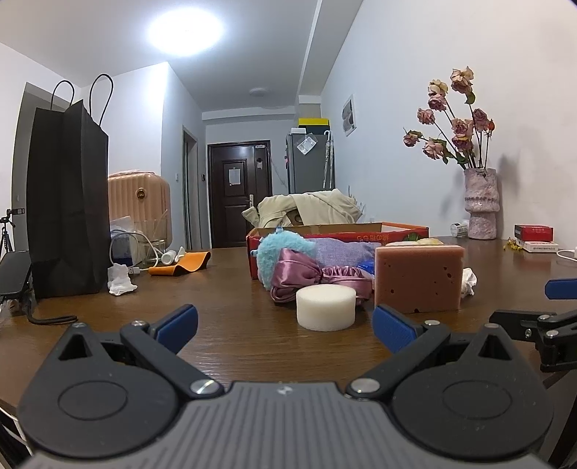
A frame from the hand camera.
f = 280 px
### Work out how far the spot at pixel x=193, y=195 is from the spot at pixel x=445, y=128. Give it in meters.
About 3.903 m.

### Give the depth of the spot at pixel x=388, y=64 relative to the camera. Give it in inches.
About 57.8 in.

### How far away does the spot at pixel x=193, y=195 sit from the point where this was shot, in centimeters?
About 422.0 cm.

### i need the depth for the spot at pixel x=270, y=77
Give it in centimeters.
About 344.8 cm.

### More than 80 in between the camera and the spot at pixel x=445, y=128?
No.

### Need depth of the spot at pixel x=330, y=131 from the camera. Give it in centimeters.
About 329.0 cm.

